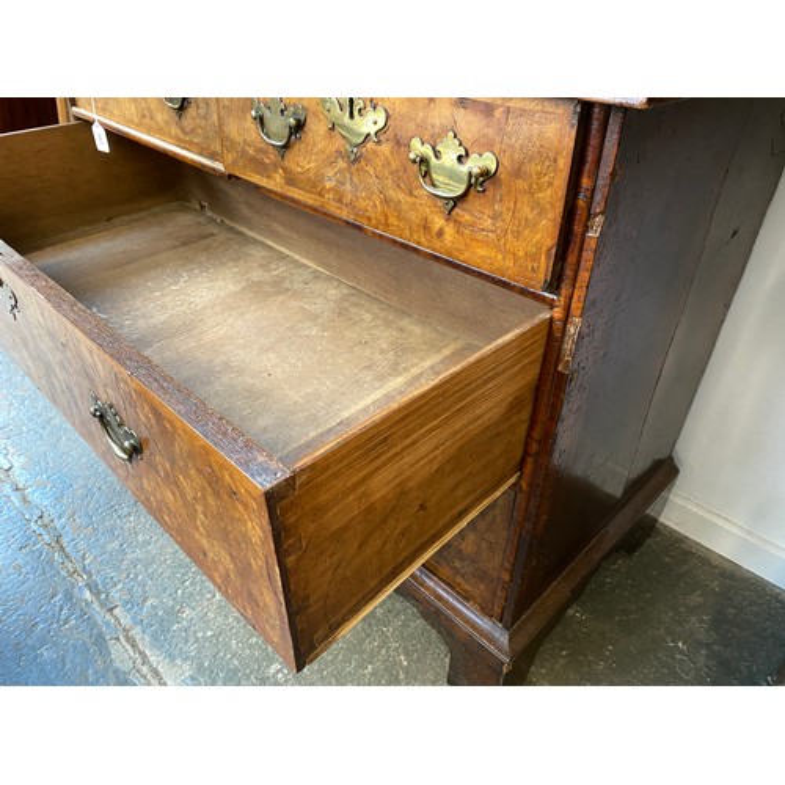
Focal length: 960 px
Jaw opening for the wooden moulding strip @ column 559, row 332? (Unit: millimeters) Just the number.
24
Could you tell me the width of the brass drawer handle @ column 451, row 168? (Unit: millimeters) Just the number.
87
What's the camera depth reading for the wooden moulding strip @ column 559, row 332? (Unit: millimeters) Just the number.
1004
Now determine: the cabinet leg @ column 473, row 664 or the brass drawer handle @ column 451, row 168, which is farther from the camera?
cabinet leg
